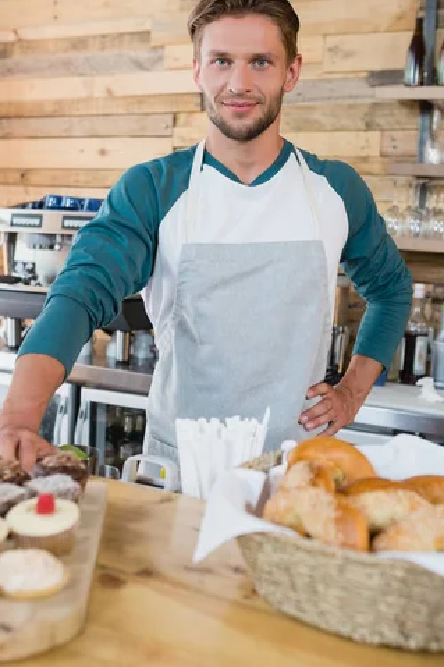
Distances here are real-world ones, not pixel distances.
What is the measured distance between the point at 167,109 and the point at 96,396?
1.41 metres

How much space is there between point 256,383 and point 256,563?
943 millimetres

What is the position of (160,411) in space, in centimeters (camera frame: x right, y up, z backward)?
(-14, -18, -194)

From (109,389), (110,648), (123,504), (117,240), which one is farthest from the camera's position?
(109,389)

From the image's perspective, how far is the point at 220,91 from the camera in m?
1.72

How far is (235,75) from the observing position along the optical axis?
1703mm

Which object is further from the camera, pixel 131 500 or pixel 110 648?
pixel 131 500

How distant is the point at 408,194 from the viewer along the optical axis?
330 centimetres

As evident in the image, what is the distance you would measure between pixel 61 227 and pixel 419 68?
4.74ft

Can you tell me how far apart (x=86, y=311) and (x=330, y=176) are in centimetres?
78

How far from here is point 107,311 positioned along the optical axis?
1.51 metres

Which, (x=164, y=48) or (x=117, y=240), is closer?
(x=117, y=240)

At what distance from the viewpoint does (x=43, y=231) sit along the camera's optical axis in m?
3.21

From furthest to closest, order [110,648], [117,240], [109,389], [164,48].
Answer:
1. [164,48]
2. [109,389]
3. [117,240]
4. [110,648]

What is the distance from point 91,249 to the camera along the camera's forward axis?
1587 mm

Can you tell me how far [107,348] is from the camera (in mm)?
3388

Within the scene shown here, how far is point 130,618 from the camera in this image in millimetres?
925

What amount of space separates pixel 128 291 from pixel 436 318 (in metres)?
1.93

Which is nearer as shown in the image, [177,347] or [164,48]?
[177,347]

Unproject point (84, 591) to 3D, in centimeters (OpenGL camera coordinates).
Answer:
(-15, -29, -92)

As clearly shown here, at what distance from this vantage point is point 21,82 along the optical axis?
4138 millimetres

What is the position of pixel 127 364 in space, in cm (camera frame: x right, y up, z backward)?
(-37, -12, -325)

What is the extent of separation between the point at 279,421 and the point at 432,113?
1.83 metres
